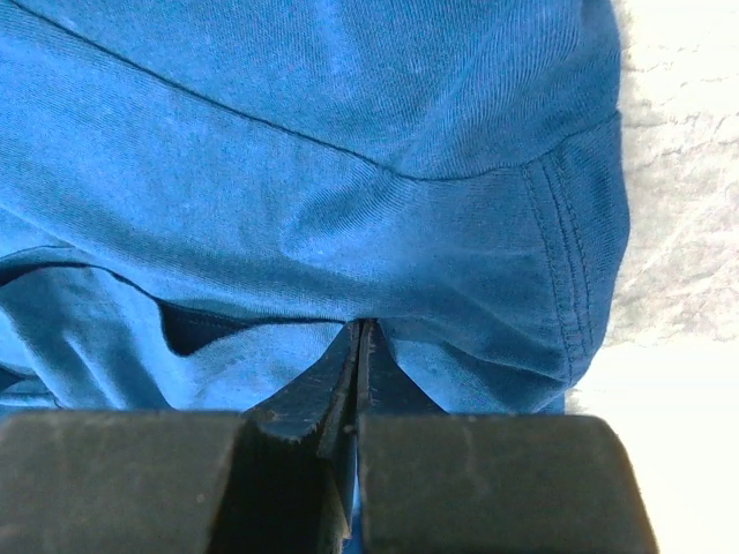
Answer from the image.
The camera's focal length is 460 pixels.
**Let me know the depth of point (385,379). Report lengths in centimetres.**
Around 9.5cm

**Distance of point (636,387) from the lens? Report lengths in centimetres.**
Around 13.9cm

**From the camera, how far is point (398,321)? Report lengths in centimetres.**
Around 14.0cm

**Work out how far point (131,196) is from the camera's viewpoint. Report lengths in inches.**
Around 5.4in

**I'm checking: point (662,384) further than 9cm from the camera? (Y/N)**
Y

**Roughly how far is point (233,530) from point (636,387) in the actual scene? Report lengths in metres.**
Around 0.140m

